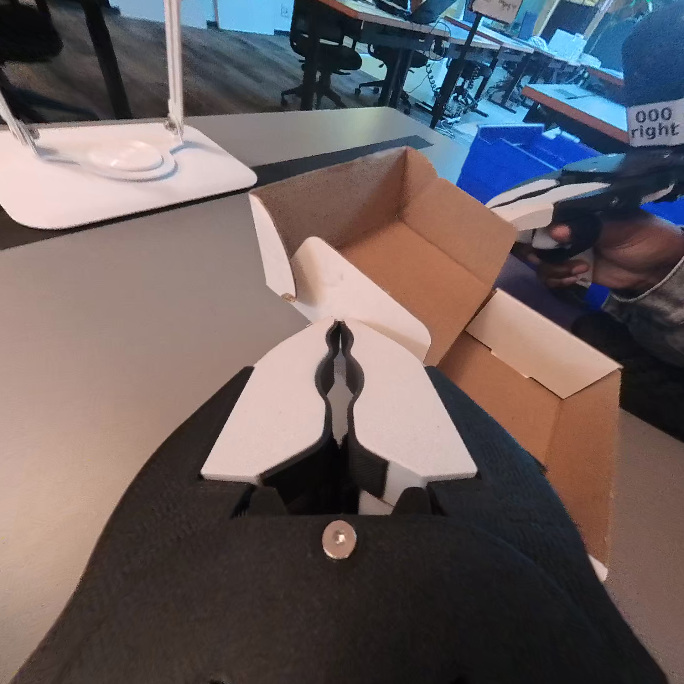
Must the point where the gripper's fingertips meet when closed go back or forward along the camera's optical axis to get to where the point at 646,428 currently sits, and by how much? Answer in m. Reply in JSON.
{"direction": "forward", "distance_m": 0.112}

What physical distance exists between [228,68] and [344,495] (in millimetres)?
4046

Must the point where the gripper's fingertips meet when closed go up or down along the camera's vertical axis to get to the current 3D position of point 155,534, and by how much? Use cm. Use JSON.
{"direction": "down", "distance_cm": 4.6}

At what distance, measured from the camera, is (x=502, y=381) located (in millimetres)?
245

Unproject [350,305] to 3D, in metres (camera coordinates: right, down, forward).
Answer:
(0.004, -0.018, 0.141)

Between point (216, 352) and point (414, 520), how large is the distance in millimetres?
183

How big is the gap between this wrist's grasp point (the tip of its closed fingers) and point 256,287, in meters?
0.132

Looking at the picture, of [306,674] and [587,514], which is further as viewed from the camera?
[587,514]

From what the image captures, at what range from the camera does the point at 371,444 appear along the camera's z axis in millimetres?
70

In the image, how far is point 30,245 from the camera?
217 millimetres

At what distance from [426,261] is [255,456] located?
200mm

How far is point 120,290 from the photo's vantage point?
8.41 inches

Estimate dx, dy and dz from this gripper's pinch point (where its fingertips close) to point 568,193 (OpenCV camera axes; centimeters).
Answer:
(16.2, -9.6, 6.1)

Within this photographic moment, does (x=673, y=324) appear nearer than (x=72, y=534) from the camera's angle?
No

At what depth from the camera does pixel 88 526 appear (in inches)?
5.27

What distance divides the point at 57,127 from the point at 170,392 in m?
0.368

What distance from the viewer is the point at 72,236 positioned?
0.763 feet

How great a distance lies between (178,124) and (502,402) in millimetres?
449

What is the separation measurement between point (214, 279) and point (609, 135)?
177.9cm

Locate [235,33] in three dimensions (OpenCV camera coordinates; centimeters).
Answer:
(-137.9, -399.0, 371.0)

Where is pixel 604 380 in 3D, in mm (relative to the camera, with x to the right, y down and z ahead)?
(196, 29, 214)

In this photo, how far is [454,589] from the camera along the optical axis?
0.143 ft

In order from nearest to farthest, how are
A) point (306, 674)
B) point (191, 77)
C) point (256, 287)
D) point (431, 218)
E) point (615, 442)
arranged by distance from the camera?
point (306, 674) < point (615, 442) < point (431, 218) < point (256, 287) < point (191, 77)

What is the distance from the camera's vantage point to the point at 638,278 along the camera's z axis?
250 mm

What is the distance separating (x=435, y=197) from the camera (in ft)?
0.715

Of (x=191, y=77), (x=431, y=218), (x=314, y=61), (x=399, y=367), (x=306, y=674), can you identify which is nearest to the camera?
(x=306, y=674)

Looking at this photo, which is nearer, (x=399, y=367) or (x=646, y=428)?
(x=399, y=367)
